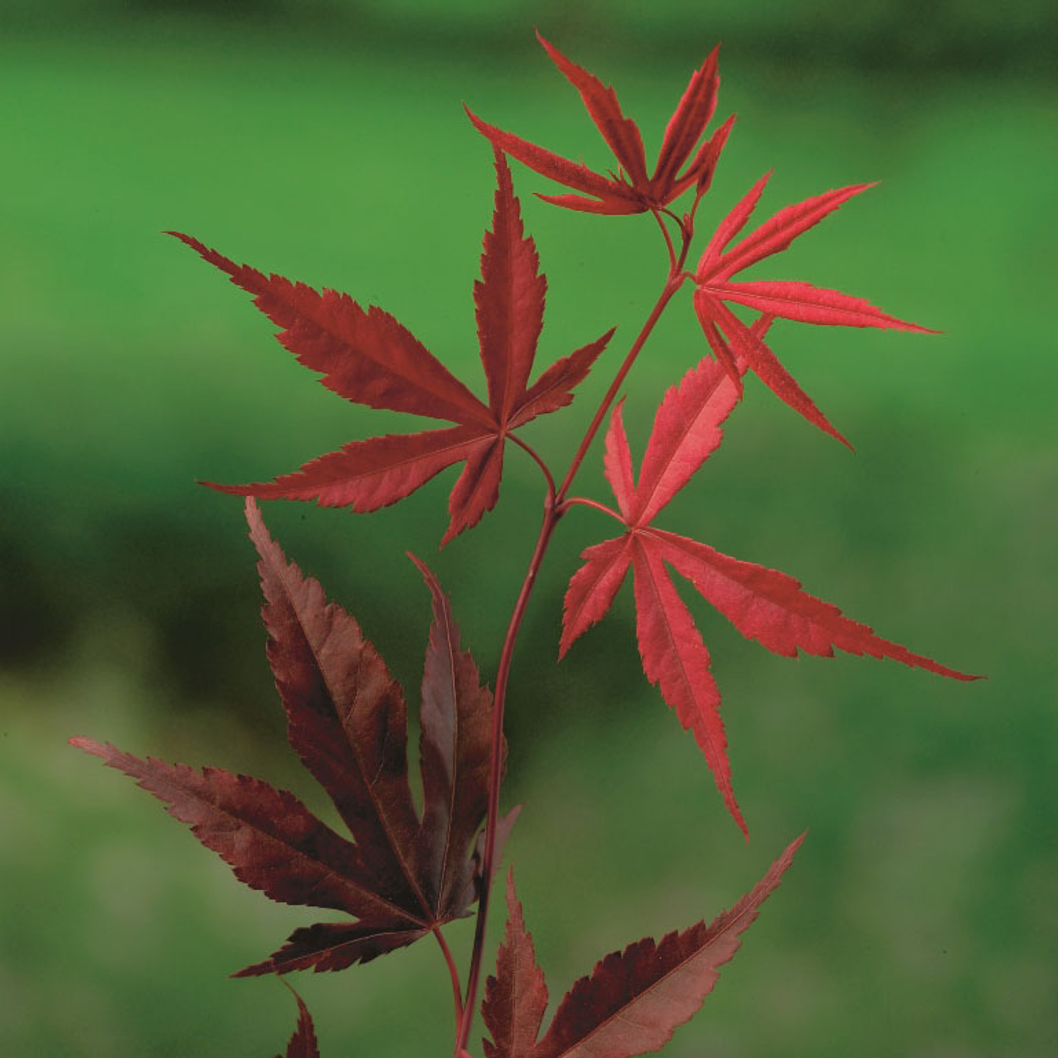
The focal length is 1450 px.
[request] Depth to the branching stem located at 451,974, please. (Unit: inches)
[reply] That's 8.8 inches.
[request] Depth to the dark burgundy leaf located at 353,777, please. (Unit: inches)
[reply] That's 8.5 inches.
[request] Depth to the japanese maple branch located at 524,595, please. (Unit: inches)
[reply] That's 8.3 inches.
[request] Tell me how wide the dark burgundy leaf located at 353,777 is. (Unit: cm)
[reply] Best guess: 7.1 centimeters.
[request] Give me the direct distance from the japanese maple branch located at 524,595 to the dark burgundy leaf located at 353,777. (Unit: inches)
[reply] The distance is about 1.5 inches.
